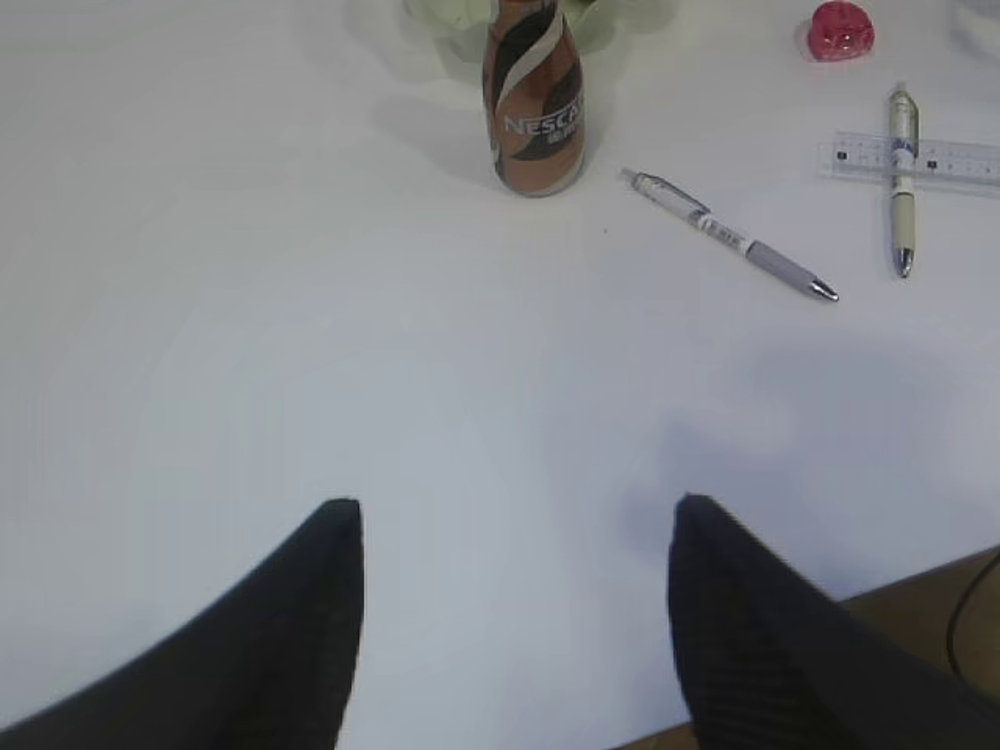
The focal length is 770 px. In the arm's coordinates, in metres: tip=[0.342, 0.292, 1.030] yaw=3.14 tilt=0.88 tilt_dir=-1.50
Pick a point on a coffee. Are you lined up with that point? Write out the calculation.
Coffee: pixel (533, 96)
Where the gripper would land if it went straight down: (555, 704)
Error right in the image ≈ -0.002 m
Error up in the image ≈ 0.290 m
Image right, in the arm's axes = (cos(yaw), sin(yaw)) = (cos(3.14), sin(3.14)) = (-1.000, 0.002)
Image up, in the arm's axes = (-sin(yaw), cos(yaw)) = (-0.002, -1.000)
Move = error right × image right + error up × image up = -0.002 × (-1.000, 0.002) + 0.290 × (-0.002, -1.000) = (0.001, -0.290) m
New position = tip + move = (0.342, 0.292) + (0.001, -0.290) = (0.343, 0.002) m
Length of the move = √(0.001² + (-0.290)²) = 0.290 m
Lined up (within 0.02 m)? 0.290 ≥ 0.02, so no
